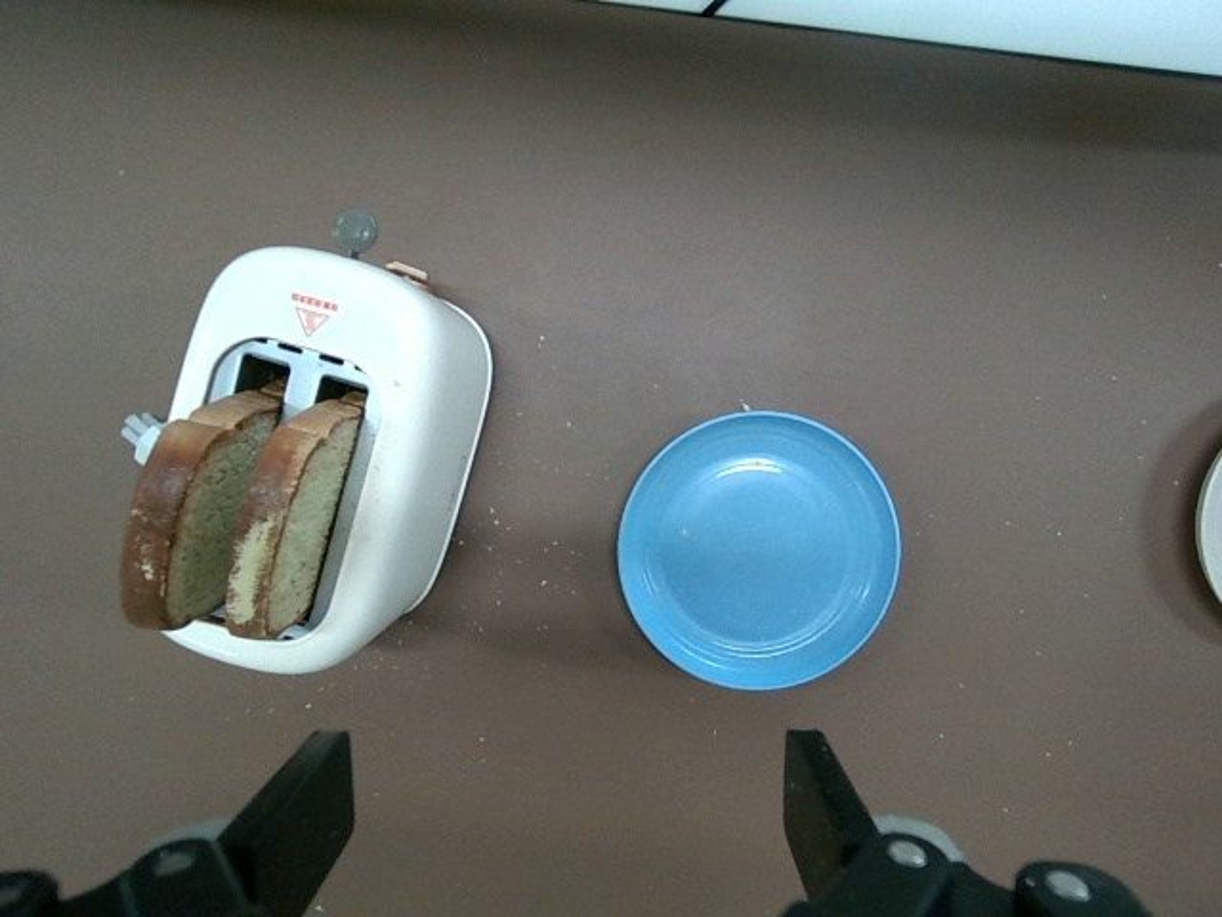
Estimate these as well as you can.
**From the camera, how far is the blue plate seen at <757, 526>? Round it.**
I'd estimate 0.53 m.

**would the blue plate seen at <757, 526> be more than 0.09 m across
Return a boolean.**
true

